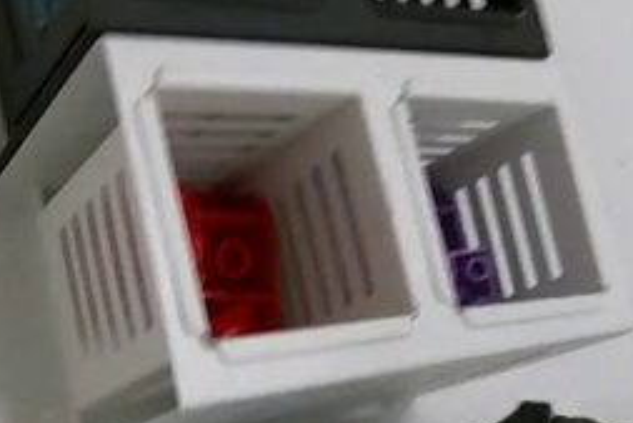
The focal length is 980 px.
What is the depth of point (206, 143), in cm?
32.5
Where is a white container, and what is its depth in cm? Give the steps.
Location: (326, 131)
Opposite edges: (40, 253), (589, 183)
Size in the image = √((589 − 40)² + (253 − 183)²) = 553 px
True size ≈ 20.2 cm
Distance = focal length × true size / size in the image = 980 × 20.2 / 553 = 35.8 cm
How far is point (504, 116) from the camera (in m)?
0.368
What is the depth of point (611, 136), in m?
0.592
